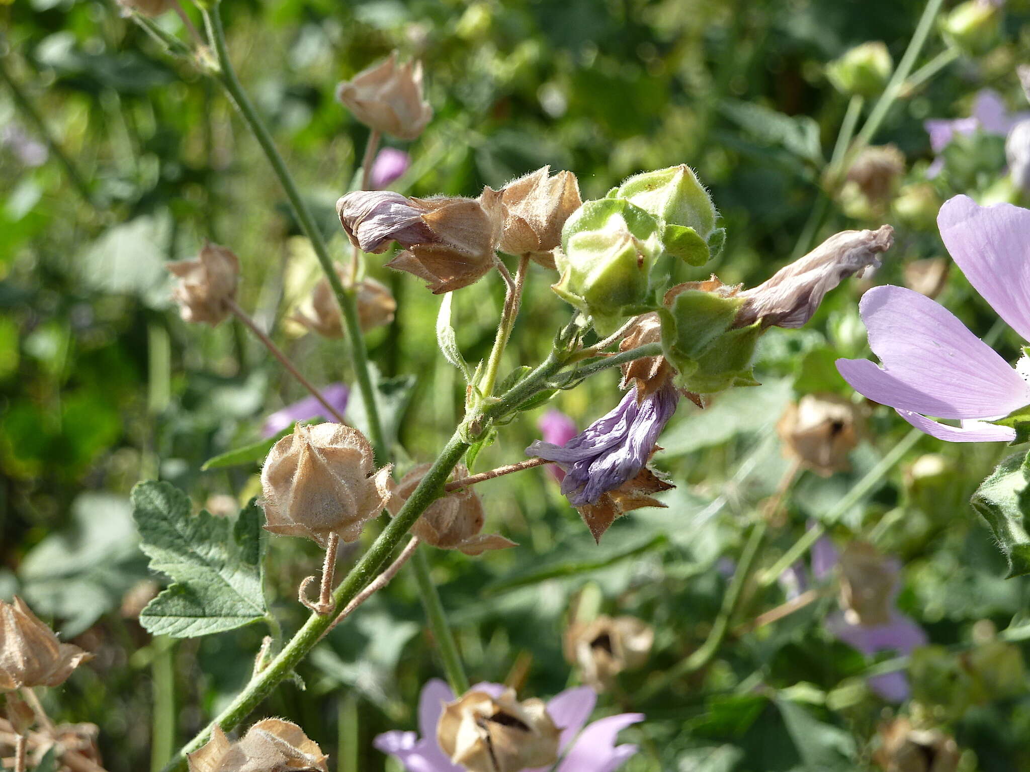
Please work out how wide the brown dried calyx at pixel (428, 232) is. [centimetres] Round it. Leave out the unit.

1

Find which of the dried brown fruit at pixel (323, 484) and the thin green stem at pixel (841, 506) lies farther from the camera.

thin green stem

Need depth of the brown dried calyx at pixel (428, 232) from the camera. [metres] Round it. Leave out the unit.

0.20

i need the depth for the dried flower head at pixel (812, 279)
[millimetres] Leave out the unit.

188

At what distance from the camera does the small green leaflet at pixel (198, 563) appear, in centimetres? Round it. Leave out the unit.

23

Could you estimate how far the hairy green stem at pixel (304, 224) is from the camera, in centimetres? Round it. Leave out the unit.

26

